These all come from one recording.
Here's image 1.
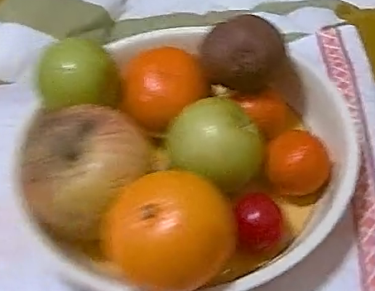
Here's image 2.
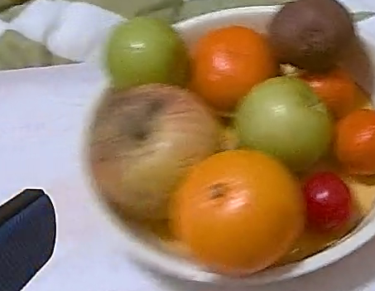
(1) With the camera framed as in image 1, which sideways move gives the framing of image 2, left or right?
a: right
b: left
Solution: b
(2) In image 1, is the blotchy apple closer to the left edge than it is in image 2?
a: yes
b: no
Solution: a
